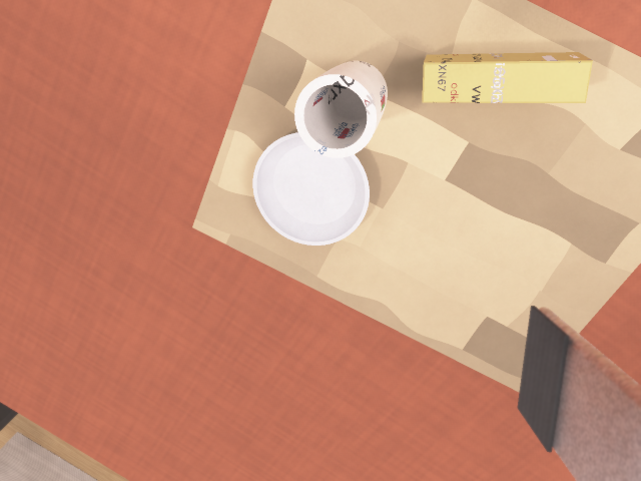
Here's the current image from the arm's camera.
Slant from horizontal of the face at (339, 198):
0 deg
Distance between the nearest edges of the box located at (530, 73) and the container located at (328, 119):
19 mm
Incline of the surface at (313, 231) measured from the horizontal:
50 deg
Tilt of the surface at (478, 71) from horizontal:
0 deg
